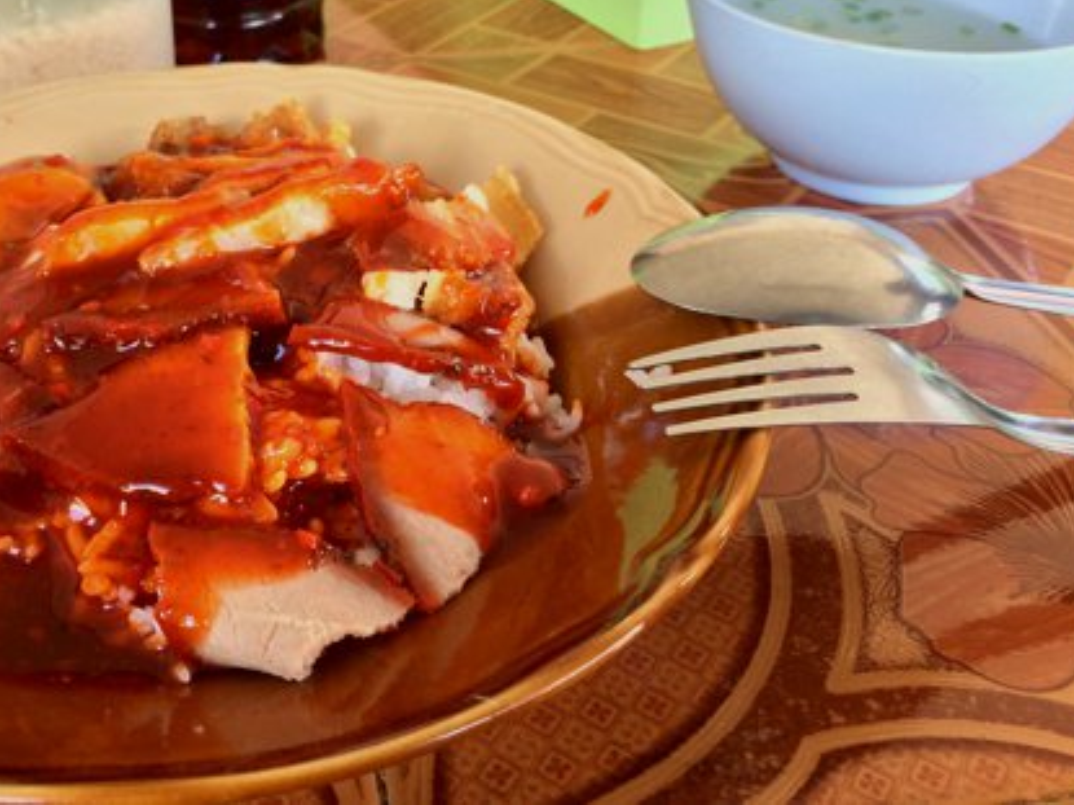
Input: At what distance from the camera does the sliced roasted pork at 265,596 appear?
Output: Approximately 365 millimetres.
